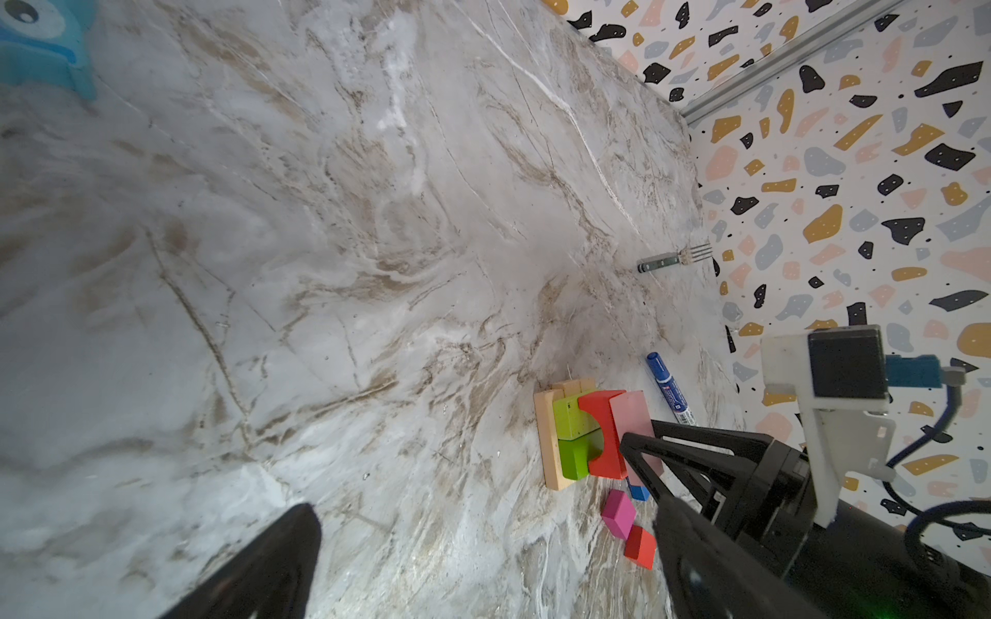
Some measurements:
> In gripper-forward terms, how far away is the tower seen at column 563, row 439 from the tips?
about 15.7 centimeters
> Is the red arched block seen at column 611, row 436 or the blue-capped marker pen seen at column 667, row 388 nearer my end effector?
the red arched block
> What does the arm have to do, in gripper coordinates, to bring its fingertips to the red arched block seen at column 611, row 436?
right: 9.7 centimeters, down: 10.5 centimeters, forward: 14.3 centimeters
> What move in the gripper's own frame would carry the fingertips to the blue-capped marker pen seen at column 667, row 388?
right: 22.9 centimeters, down: 17.7 centimeters, forward: 29.7 centimeters
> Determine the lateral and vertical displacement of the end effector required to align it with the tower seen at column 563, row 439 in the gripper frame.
right: 6.3 centimeters, down: 12.1 centimeters
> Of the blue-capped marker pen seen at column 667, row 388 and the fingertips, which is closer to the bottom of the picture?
the fingertips
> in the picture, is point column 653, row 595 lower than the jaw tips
yes
